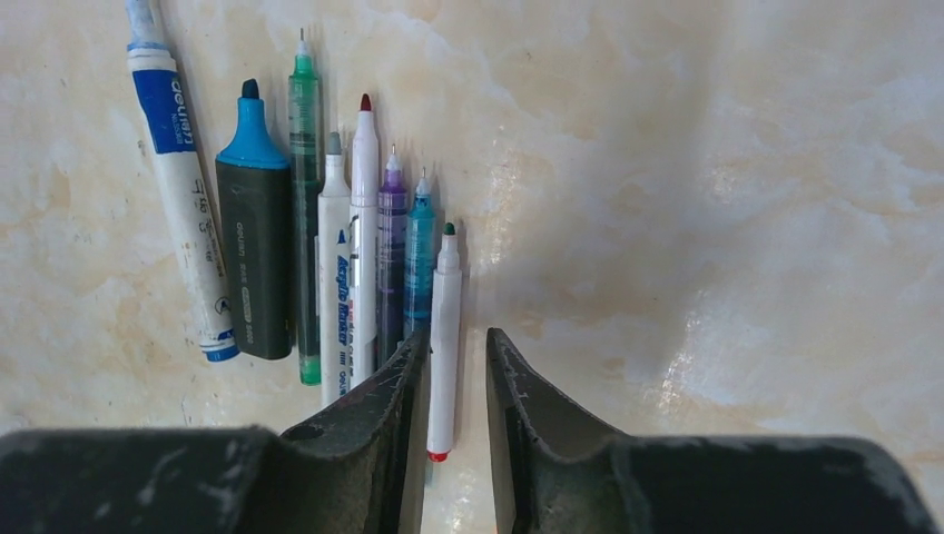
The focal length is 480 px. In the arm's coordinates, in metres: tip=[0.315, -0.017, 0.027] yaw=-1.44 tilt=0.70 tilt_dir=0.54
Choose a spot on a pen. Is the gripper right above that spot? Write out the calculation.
Pen: pixel (446, 277)
Going straight down, the gripper lands at: (473, 322)
Offset right in the image ~ -0.006 m
Offset up in the image ~ 0.017 m
Image right, in the arm's axes = (cos(yaw), sin(yaw)) = (cos(-1.44), sin(-1.44)) = (0.130, -0.991)
Image up, in the arm's axes = (-sin(yaw), cos(yaw)) = (0.991, 0.130)
Move = offset right * image right + offset up * image up = -0.006 * (0.130, -0.991) + 0.017 * (0.991, 0.130) = (0.016, 0.008) m
Target = tip + move = (0.315, -0.017) + (0.016, 0.008) = (0.331, -0.009) m
Length of the move = sqrt(0.016**2 + 0.008**2) = 0.018 m
Lined up (within 0.02 m)? 0.018 < 0.02, so yes
